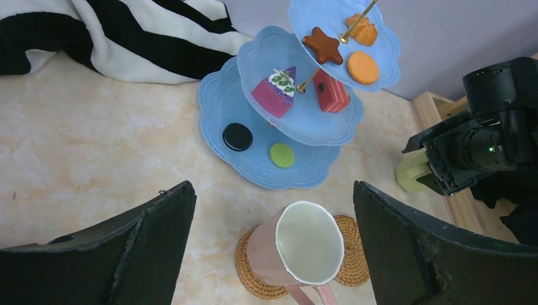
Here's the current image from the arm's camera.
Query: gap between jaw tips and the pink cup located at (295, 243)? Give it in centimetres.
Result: 21.8
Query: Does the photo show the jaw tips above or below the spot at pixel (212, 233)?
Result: above
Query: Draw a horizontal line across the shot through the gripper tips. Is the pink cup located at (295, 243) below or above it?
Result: below
